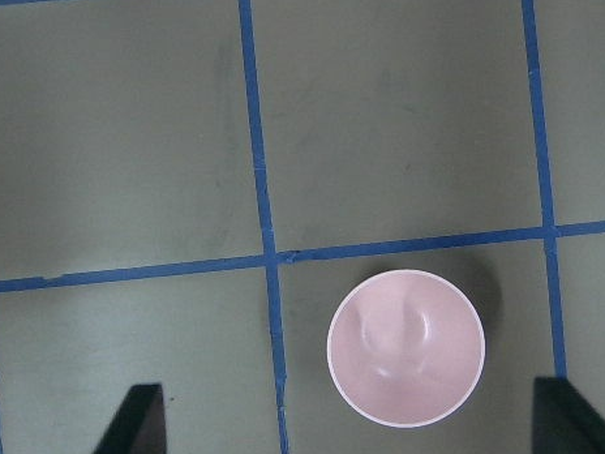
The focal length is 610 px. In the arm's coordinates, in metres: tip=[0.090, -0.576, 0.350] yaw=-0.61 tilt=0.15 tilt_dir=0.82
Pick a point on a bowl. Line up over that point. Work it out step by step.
Bowl: at (406, 341)
Where the gripper would land: (310, 265)
Gap right in the picture ≈ 0.078 m
Gap up in the picture ≈ -0.064 m
Picture right, in the arm's axes = (cos(yaw), sin(yaw)) = (cos(-0.61), sin(-0.61)) = (0.820, -0.573)
Picture up, in the arm's axes = (-sin(yaw), cos(yaw)) = (0.573, 0.820)
Move = gap right * picture right + gap up * picture up = 0.078 * (0.820, -0.573) + (-0.064) * (0.573, 0.820) = (0.027, -0.097) m
Goal = tip + move = (0.090, -0.576) + (0.027, -0.097) = (0.117, -0.673) m
Length of the move = sqrt(0.027^2 + (-0.097)^2) = 0.101 m
Lined up to begin with (within 0.02 m)? 0.101 >= 0.02, so no
